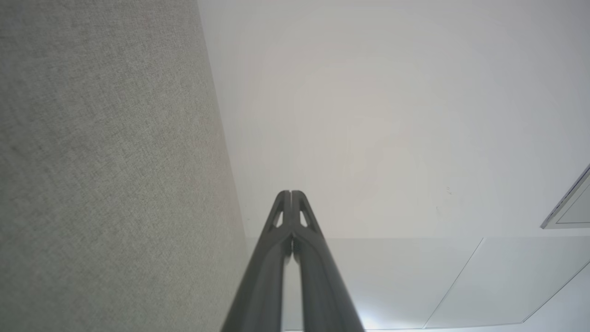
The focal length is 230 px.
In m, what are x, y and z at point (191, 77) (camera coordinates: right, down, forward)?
(-0.124, -0.100, 0.271)

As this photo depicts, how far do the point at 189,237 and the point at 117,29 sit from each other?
0.677 feet

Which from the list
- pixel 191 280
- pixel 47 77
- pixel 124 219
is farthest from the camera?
pixel 191 280

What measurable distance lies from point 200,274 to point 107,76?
0.768ft

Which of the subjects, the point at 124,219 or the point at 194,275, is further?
the point at 194,275

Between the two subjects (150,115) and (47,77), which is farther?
(150,115)

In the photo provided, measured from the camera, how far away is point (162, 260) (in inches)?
8.08

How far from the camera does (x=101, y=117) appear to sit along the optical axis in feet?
0.489

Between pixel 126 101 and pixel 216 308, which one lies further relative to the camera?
pixel 216 308

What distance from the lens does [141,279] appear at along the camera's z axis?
0.180 m

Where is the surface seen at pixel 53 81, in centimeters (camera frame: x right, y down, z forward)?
(-13.5, -4.4, 11.9)

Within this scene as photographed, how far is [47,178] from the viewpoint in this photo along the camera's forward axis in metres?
0.117

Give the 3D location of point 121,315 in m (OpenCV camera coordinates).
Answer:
(-0.128, 0.117, 0.161)

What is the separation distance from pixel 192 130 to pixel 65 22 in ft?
0.497

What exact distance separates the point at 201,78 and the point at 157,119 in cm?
12.0

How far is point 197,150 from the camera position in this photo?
277 mm

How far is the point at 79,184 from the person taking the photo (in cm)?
13.4

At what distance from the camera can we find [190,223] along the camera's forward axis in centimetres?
25.3

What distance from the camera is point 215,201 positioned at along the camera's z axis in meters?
0.323

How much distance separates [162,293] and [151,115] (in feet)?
0.539

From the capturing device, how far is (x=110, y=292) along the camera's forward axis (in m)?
0.153

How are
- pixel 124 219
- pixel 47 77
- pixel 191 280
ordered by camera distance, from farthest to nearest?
pixel 191 280 > pixel 124 219 > pixel 47 77

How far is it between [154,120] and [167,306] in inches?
6.94
